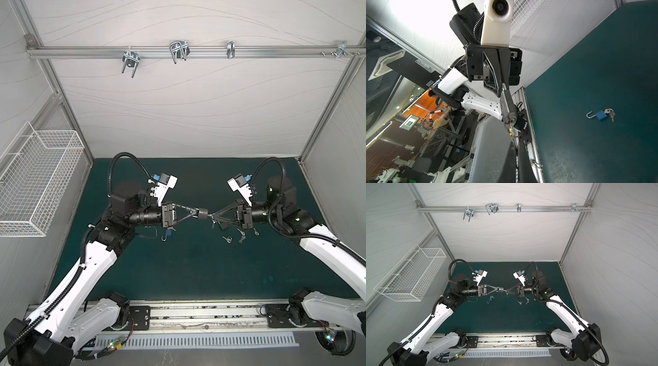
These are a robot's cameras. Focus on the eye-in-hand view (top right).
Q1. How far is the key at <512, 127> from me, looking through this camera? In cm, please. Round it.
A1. 12 centimeters

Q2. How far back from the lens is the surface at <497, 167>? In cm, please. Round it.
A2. 51 centimeters

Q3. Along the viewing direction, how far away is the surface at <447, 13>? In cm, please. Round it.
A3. 53 centimeters

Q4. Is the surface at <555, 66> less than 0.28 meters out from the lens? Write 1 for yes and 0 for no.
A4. 0

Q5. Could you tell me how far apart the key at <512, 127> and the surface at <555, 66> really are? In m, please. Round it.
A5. 0.63 meters

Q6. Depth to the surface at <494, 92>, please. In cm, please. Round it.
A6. 15 centimeters

